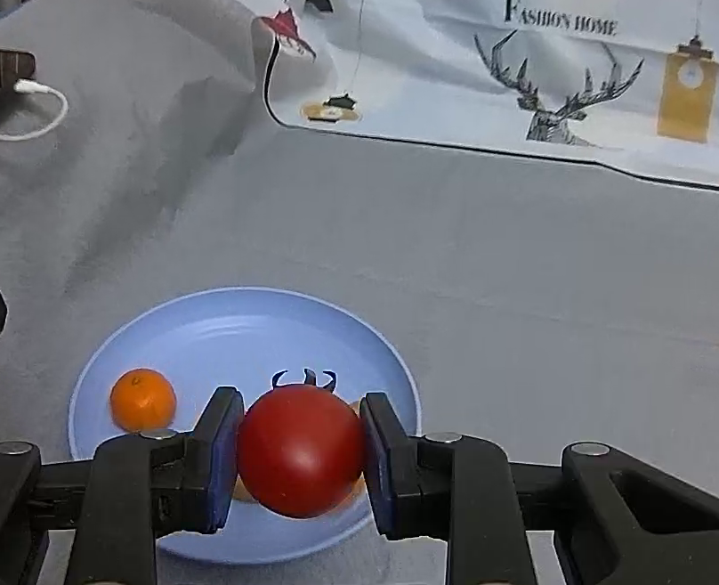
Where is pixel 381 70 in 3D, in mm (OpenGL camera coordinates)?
(27, 253, -736)

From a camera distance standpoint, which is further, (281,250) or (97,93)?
(281,250)

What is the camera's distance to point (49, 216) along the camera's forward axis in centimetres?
40.4

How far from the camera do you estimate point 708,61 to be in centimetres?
62.9

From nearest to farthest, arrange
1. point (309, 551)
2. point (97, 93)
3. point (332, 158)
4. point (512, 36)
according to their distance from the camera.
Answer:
point (309, 551)
point (97, 93)
point (332, 158)
point (512, 36)

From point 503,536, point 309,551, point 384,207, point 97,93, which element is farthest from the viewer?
point 384,207

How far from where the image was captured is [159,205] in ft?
1.665

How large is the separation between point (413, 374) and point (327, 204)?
200 millimetres

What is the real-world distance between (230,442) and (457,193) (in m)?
0.502

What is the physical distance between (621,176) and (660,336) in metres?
0.213

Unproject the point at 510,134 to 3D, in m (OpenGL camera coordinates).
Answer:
(0.161, 0.165, -0.681)

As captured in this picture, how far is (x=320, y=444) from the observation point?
12.4cm

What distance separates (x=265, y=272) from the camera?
50.0 cm

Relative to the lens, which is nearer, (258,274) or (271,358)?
(271,358)

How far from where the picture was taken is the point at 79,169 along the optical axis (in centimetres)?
42.6

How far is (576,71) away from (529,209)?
0.219 meters

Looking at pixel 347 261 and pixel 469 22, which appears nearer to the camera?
pixel 347 261

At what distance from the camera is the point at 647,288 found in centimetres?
50.5

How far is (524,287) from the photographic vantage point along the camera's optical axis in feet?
1.652

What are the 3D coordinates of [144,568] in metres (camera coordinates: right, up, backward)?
(-0.022, -0.030, -0.064)

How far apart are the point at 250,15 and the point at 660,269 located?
41.8cm

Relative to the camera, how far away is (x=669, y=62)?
0.647m

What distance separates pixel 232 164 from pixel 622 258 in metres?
0.357
